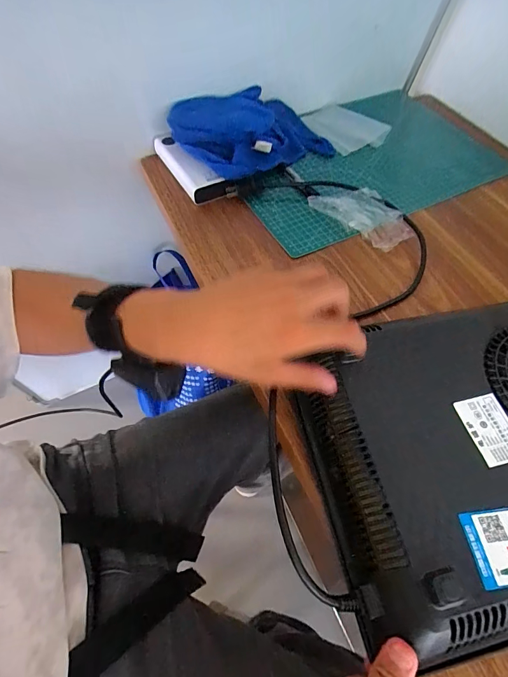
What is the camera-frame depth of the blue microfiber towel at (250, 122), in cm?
54.6
